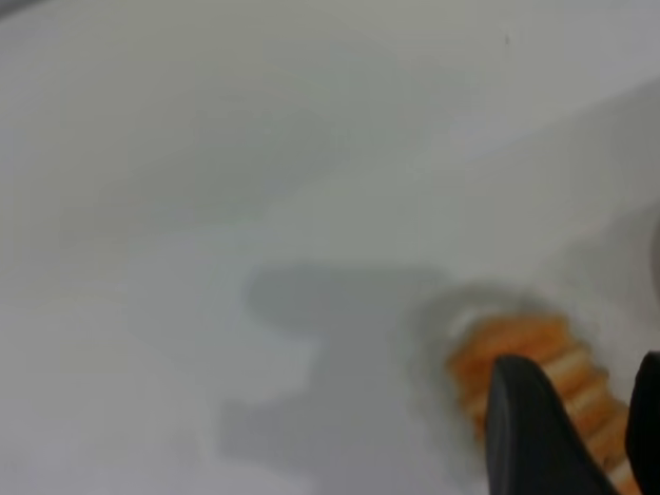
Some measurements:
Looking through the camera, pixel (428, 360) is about 30 centimeters away.
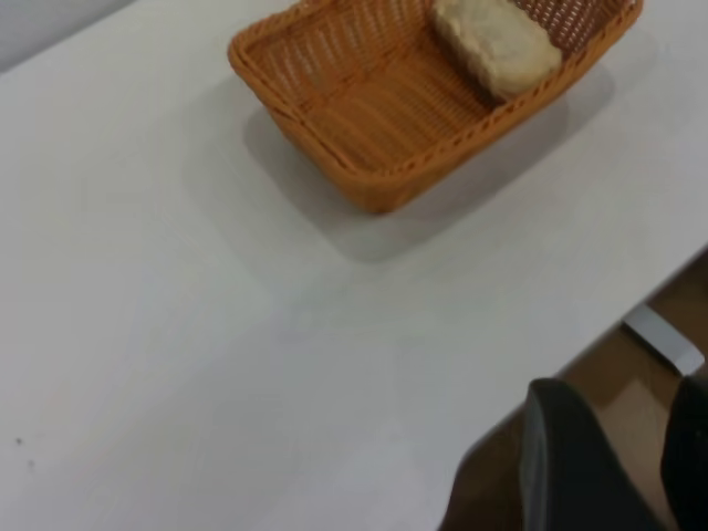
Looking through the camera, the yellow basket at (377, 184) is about 45 centimeters away.
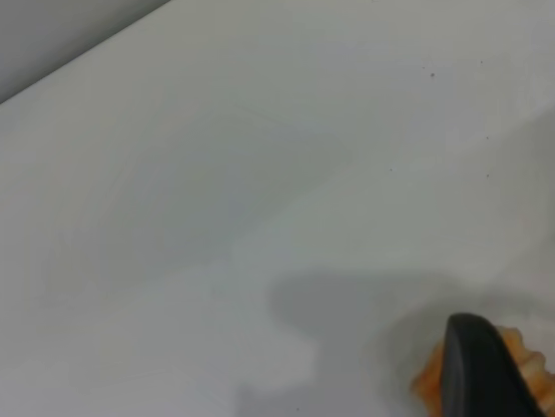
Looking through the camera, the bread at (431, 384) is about 28 centimeters away.
